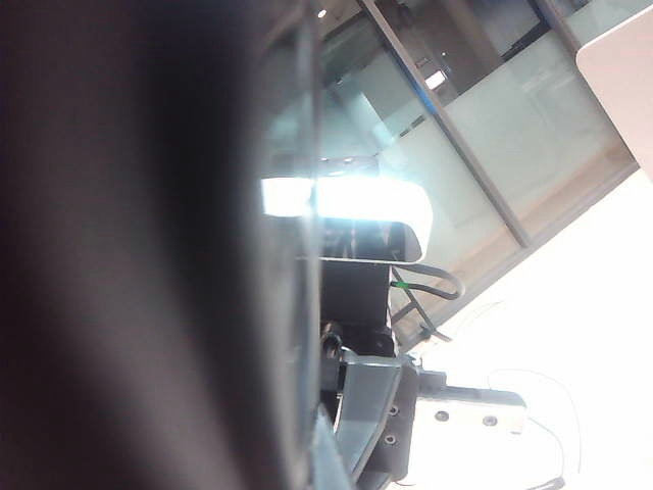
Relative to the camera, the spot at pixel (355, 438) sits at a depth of 0.164 m.
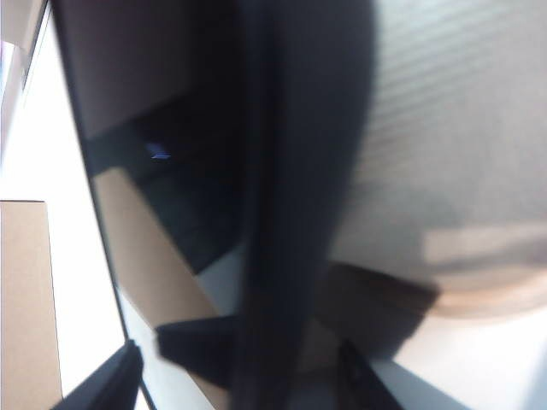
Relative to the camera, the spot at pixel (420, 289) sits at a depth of 0.086 m.
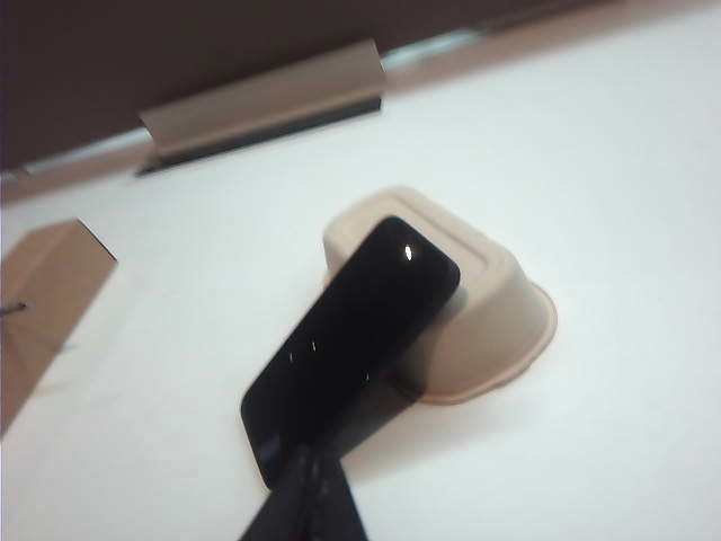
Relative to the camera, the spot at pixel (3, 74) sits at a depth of 0.755 m.
